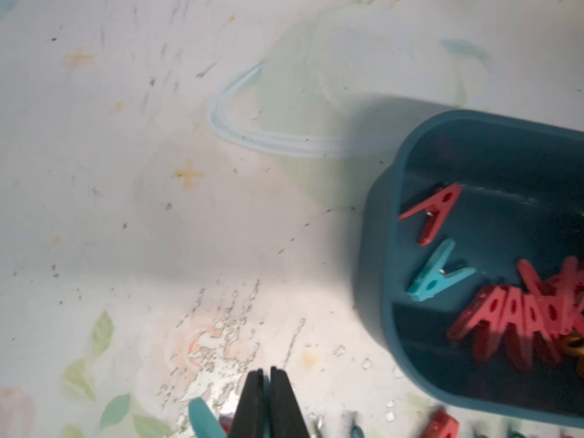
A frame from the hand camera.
The point at <515, 153> vs the point at <356, 79>: is the first one farther from the camera? (Y/N)

N

Okay, the point at <399, 37> versus the point at <111, 193>: which one's closer to the camera?

point at <111, 193>

distance from the point at <129, 228> to the point at <43, 89> (centimeters)? Just the number.

13.2

what depth is the point at <43, 89> at
In centimeters, please. Just the number.

18.7

How far back from the lens is the point at <129, 228> (centimeters)? Just the number.

18.2

I want to know how far the point at <2, 181> is from the camera. In centimeters, please. Just the number.

17.0

